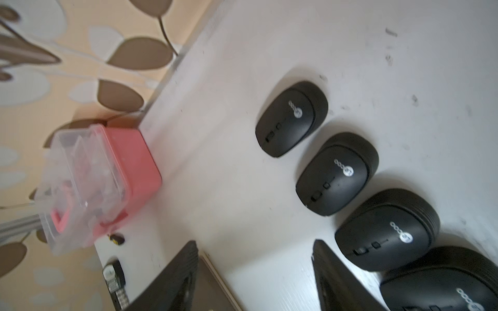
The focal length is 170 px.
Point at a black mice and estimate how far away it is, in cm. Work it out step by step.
Location: (336, 174)
Edge pixels: (309, 209), (364, 139)
Size in pixels = √((364 − 309)² + (209 − 139)²) = 89 px
Physical size ≈ 9.4 cm
Distance from the camera = focal length × physical size ÷ size in pixels = 170 × 9.4 ÷ 89 = 18.0 cm
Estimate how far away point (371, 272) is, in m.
0.201
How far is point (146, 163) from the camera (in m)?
0.360
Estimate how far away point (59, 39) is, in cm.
23.2
